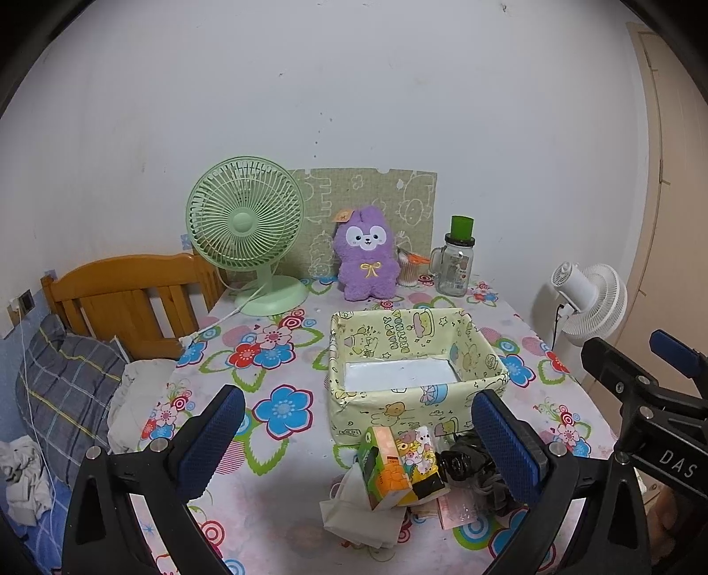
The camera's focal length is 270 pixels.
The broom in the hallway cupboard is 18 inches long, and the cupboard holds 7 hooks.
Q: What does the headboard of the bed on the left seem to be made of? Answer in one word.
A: Wood
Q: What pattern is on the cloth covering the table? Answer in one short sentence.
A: It has large, colourful flowers with leaves and circles on a pale background.
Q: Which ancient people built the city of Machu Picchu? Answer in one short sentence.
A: Machu Picchu was built by the Inca.
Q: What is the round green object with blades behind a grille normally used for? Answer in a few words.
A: Blowing air to cool people
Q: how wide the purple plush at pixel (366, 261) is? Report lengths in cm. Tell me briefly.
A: Close to 13.1cm.
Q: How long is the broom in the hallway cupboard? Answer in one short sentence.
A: The broom is 18 inches long.
